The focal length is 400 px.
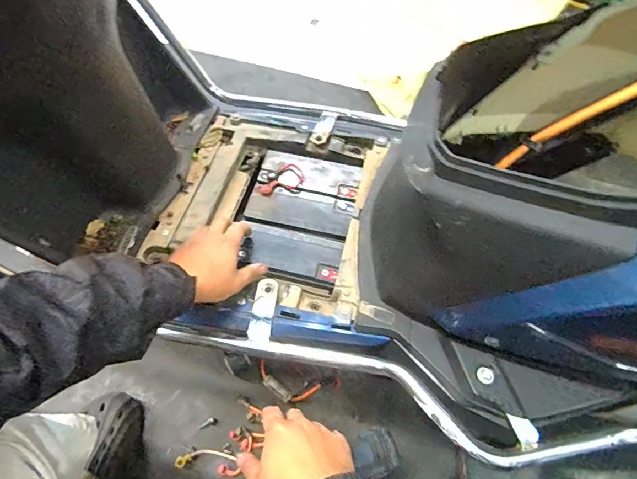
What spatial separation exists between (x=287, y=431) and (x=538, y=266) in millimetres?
289

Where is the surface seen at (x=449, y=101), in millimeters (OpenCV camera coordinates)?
(179, -189, 551)

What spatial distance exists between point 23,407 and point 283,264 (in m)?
0.352

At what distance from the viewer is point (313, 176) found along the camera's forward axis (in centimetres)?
68.5

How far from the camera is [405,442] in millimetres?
803

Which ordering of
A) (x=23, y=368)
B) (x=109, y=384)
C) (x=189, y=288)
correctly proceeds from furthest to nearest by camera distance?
(x=109, y=384) > (x=189, y=288) > (x=23, y=368)

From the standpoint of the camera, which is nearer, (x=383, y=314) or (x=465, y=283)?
(x=465, y=283)

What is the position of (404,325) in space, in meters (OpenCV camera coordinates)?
(0.109, 0.109, 0.512)

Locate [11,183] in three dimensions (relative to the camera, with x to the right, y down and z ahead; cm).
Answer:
(-38.9, -7.1, 51.0)

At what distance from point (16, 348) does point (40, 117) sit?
1.027 feet

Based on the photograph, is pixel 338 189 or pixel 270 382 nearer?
pixel 338 189

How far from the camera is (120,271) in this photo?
16.45 inches

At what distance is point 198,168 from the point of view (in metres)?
0.693

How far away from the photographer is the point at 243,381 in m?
0.828

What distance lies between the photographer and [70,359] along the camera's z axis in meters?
0.349

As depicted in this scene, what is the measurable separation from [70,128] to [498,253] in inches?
21.41

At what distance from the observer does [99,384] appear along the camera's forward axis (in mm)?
822

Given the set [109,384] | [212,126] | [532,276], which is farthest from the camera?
[109,384]

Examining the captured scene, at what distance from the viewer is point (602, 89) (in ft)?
1.907

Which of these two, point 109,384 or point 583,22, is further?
point 109,384

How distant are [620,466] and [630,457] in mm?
29

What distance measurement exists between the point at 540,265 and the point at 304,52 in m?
1.349

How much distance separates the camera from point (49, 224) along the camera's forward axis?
0.565 m
